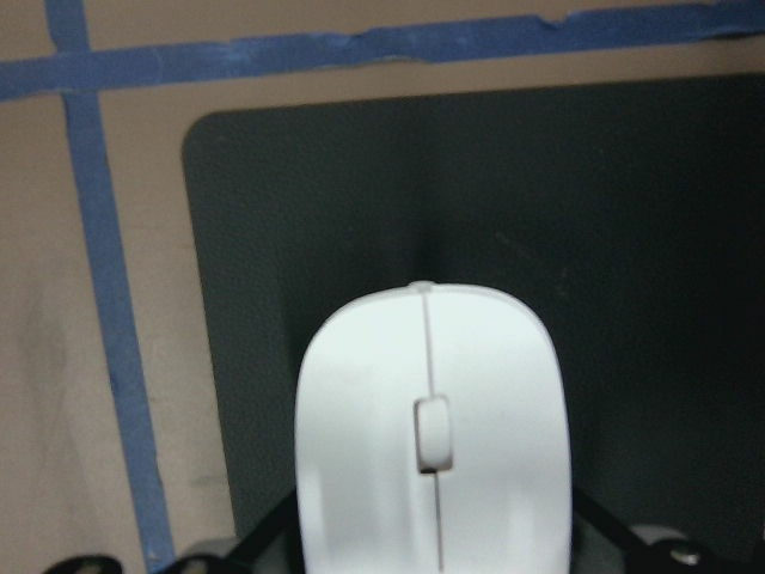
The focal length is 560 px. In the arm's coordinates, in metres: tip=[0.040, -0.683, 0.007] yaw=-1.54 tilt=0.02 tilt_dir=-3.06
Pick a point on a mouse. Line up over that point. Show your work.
Mouse: at (434, 459)
Where the gripper would land: (423, 473)
Offset right in the picture ≈ 0.000 m
Offset up in the picture ≈ 0.028 m
Picture right, in the arm's axes = (cos(yaw), sin(yaw)) = (cos(-1.54), sin(-1.54)) = (0.031, -1.000)
Picture up, in the arm's axes = (-sin(yaw), cos(yaw)) = (1.000, 0.031)
Move = offset right × picture right + offset up × picture up = 0.000 × (0.031, -1.000) + 0.028 × (1.000, 0.031) = (0.028, 0.001) m
Target = tip + move = (0.040, -0.683) + (0.028, 0.001) = (0.068, -0.682) m
Length of the move = √(0.028² + 0.001²) = 0.028 m
Already lined up (within 0.02 m)? 0.028 ≥ 0.02, so no
